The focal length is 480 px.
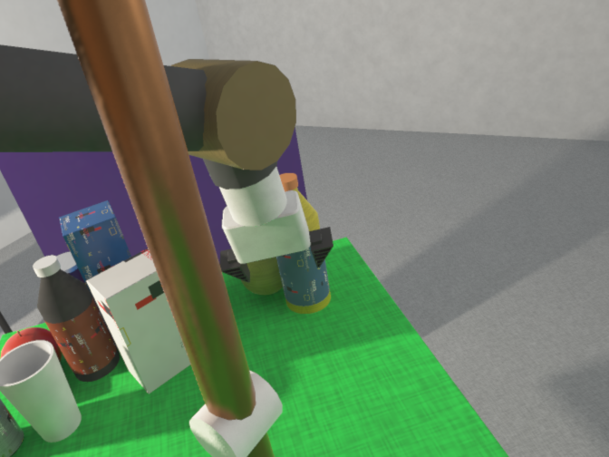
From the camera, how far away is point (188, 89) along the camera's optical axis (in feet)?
1.369

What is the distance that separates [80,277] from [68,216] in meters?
0.104

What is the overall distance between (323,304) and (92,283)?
325 millimetres

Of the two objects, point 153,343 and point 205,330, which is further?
point 153,343

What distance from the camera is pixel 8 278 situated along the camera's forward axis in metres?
2.468

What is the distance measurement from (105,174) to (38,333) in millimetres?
470

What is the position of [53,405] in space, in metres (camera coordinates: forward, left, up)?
(0.555, 0.298, -0.211)

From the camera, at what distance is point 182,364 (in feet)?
2.141

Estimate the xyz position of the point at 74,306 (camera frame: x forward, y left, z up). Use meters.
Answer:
(0.607, 0.298, -0.102)

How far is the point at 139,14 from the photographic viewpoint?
23.3 centimetres

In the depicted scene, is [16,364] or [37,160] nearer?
[16,364]

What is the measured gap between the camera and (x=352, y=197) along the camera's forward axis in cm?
266.4

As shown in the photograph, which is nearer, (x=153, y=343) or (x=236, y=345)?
(x=236, y=345)

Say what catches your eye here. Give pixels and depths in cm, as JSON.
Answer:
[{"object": "bottle", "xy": [74, 322], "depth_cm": 61.3}, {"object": "cup", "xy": [39, 390], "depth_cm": 53.4}, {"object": "box", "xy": [140, 320], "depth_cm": 58.6}]

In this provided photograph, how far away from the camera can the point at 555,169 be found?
101.91 inches

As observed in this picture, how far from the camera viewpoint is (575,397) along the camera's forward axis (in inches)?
55.89

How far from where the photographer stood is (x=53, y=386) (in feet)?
1.799

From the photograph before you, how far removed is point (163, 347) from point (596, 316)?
1.575 m
